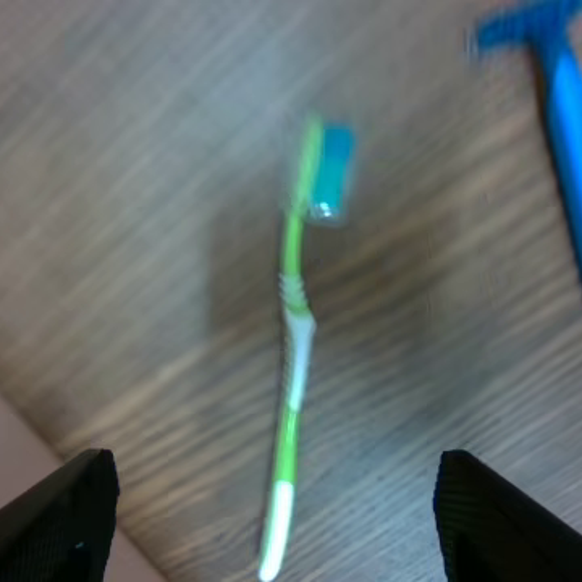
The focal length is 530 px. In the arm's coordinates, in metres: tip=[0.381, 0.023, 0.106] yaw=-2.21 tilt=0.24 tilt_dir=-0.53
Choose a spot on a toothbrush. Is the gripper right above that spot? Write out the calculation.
Toothbrush: at (316, 201)
Spot straight below the gripper: (276, 320)
Gap right in the picture ~ 0.015 m
Gap up in the picture ~ 0.047 m
Picture right, in the arm's axes = (cos(yaw), sin(yaw)) = (cos(-2.21), sin(-2.21)) = (-0.597, -0.803)
Picture up, in the arm's axes = (-sin(yaw), cos(yaw)) = (0.803, -0.597)
Move = gap right * picture right + gap up * picture up = 0.015 * (-0.597, -0.803) + 0.047 * (0.803, -0.597) = (0.029, -0.040) m
Goal = tip + move = (0.381, 0.023) + (0.029, -0.040) = (0.410, -0.017) m
Distance to move = sqrt(0.029**2 + (-0.040)**2) = 0.049 m
Lined up (within 0.02 m)? 0.049 >= 0.02, so no
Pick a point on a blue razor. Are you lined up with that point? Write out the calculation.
Blue razor: at (532, 25)
Spot straight below the gripper: (276, 320)
Gap right in the picture ~ 0.088 m
Gap up in the picture ~ 0.109 m
Picture right, in the arm's axes = (cos(yaw), sin(yaw)) = (cos(-2.21), sin(-2.21)) = (-0.597, -0.803)
Picture up, in the arm's axes = (-sin(yaw), cos(yaw)) = (0.803, -0.597)
Move = gap right * picture right + gap up * picture up = 0.088 * (-0.597, -0.803) + 0.109 * (0.803, -0.597) = (0.035, -0.136) m
Goal = tip + move = (0.381, 0.023) + (0.035, -0.136) = (0.416, -0.113) m
Distance to move = sqrt(0.035**2 + (-0.136)**2) = 0.140 m
Lined up (within 0.02 m)? 0.140 >= 0.02, so no
